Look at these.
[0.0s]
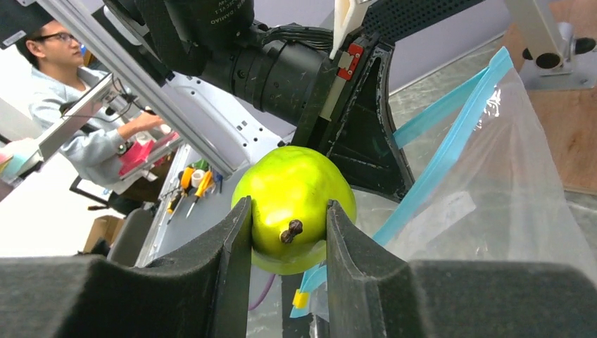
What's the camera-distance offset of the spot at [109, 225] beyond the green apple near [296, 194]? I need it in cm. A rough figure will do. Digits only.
224

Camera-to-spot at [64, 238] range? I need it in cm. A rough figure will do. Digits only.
229

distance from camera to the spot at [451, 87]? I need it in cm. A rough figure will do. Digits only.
60

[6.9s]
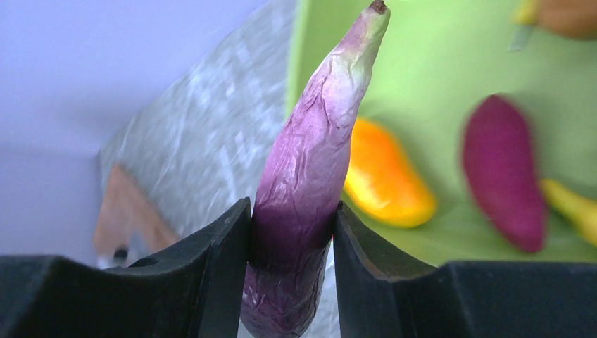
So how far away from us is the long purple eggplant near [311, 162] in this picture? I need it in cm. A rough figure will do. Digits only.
12

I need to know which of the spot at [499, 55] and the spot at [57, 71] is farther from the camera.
spot at [57, 71]

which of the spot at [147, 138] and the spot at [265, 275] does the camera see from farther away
spot at [147, 138]

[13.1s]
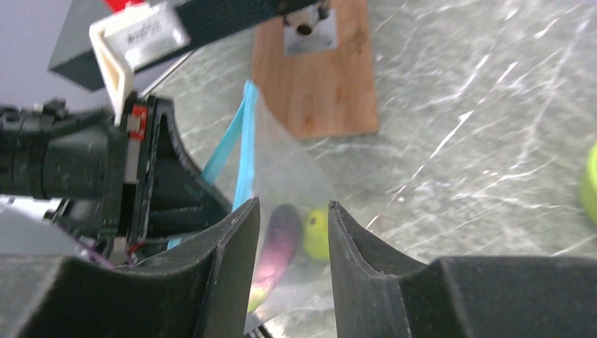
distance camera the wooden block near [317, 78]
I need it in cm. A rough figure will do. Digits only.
53

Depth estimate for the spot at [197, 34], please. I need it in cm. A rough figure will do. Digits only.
25

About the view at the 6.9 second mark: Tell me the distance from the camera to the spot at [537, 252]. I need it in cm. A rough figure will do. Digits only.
21

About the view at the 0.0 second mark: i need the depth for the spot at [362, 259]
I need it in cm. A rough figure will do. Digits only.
8

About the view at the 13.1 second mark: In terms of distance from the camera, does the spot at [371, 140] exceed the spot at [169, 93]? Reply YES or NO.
NO

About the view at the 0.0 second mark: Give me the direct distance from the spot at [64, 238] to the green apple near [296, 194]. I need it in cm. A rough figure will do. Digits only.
287

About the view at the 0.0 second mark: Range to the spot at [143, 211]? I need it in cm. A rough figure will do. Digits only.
108

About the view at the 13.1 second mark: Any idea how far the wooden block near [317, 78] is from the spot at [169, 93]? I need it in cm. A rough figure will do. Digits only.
31

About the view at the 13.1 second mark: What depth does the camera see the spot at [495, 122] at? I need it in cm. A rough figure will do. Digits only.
44

